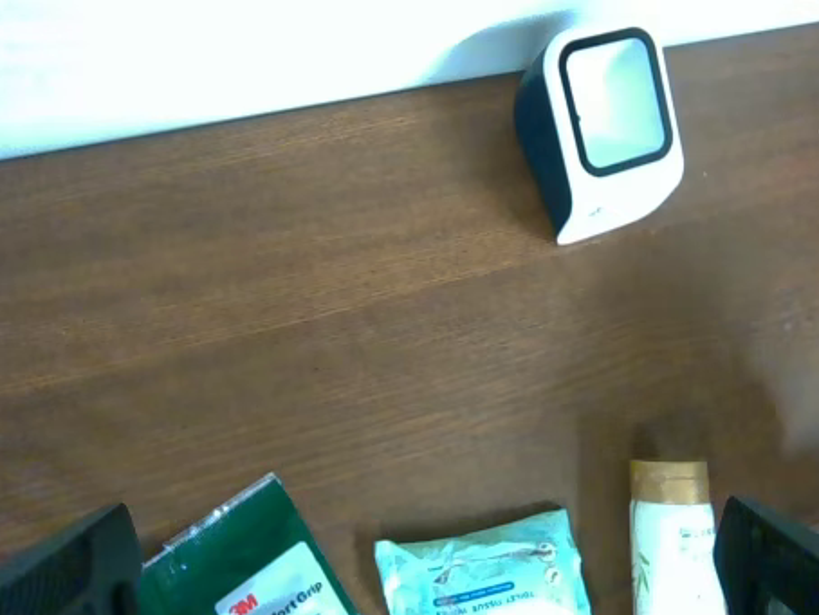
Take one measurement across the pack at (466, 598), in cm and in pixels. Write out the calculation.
Real span ≈ 12.0 cm
Opposite edges: (390, 612), (580, 578)
Span in the image = √((580 - 390)² + (612 - 578)²) = 193 px
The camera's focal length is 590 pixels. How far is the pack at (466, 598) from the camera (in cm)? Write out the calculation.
Distance = focal length × real span / span in the image = 590 × 12.0 / 193 = 36.7 cm
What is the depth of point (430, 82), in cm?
43.5
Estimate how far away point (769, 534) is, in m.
0.082
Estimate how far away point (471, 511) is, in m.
0.379
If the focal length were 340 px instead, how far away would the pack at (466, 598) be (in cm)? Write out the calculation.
Distance = focal length × real span / span in the image = 340 × 12.0 / 193 = 21.1 cm
